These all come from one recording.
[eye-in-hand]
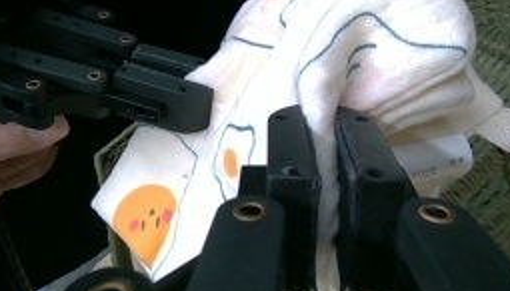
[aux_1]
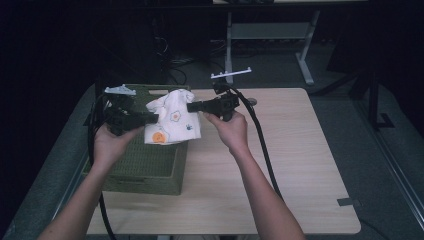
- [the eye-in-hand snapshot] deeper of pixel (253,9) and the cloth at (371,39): Pixel (253,9).
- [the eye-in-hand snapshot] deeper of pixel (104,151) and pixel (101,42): Pixel (104,151).
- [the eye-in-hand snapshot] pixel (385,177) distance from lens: 2.9 inches.
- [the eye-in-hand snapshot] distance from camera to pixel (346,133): 3.6 inches.
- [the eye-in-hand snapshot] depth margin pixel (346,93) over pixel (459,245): 2.2 inches.
